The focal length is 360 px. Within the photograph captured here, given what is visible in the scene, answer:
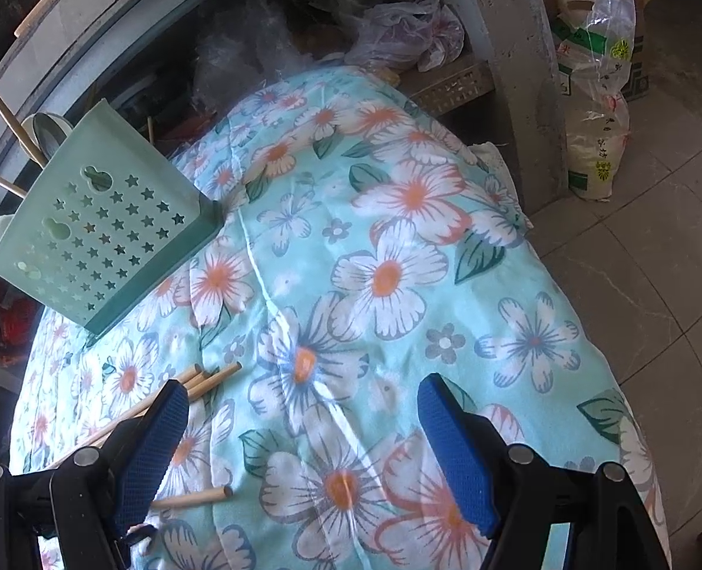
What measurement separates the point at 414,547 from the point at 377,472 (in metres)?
0.037

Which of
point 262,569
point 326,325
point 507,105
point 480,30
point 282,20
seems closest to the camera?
point 262,569

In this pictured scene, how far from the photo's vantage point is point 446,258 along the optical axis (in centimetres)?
17.7

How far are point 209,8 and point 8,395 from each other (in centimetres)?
124.0

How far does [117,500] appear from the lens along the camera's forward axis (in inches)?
2.26

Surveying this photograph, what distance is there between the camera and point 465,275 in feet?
0.550

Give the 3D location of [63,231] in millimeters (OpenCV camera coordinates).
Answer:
(-225, -44, 218)

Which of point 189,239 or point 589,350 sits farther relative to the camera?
point 189,239

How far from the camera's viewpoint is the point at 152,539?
13.8 centimetres

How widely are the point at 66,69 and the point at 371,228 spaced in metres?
0.403

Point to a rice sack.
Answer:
(593, 96)

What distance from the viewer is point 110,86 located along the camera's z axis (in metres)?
0.600

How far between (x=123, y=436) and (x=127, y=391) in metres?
0.178

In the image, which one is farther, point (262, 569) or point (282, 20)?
point (282, 20)

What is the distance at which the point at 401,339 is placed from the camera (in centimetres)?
16.4

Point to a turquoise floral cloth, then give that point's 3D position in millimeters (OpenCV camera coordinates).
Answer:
(364,267), at (7, -9, 196)

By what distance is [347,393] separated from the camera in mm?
159

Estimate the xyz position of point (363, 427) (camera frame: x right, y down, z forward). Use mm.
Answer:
(6, 61, 149)

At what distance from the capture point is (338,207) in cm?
22.7
